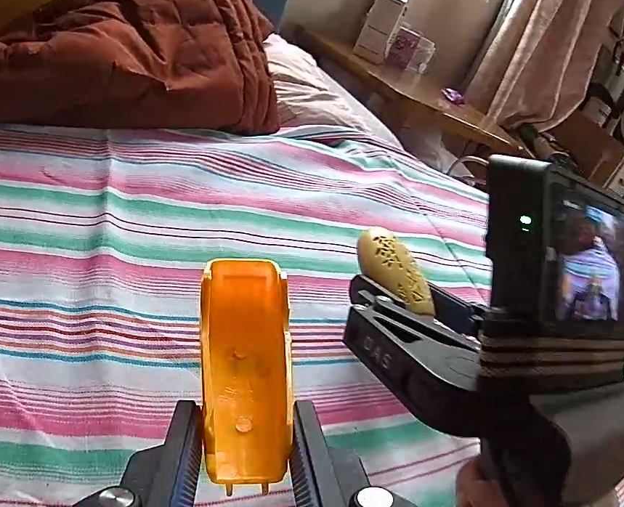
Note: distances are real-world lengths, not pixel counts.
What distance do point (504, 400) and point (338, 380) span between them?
12.2 centimetres

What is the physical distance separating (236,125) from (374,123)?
342mm

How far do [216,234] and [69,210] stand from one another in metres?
0.099

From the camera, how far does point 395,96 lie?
2.936 ft

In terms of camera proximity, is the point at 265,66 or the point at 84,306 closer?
the point at 84,306

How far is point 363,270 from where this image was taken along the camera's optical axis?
0.271 m

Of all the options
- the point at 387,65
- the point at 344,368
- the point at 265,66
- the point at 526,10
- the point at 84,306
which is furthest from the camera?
the point at 526,10

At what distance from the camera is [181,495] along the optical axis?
0.248 ft

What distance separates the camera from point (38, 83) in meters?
0.283

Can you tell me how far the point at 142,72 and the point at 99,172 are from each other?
4.58 inches

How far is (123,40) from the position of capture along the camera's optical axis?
13.71 inches

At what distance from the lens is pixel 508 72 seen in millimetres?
1425

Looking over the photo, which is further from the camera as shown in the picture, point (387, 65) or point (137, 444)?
point (387, 65)

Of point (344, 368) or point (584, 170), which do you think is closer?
point (344, 368)

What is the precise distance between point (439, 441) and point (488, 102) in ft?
5.182

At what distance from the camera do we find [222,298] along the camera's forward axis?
0.116 metres

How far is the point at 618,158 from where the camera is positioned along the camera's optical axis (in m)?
1.711

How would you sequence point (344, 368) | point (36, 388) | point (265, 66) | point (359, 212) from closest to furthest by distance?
point (36, 388) < point (344, 368) < point (359, 212) < point (265, 66)

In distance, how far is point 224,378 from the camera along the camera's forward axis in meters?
0.110

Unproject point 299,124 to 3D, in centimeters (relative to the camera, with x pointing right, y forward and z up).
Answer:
(-1.2, 53.9, 16.0)

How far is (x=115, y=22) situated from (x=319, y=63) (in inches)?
31.94

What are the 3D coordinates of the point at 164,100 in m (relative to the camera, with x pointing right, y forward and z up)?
(-0.124, 0.360, 0.136)

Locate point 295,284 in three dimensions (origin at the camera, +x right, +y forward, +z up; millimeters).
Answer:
(-11, 295, -20)
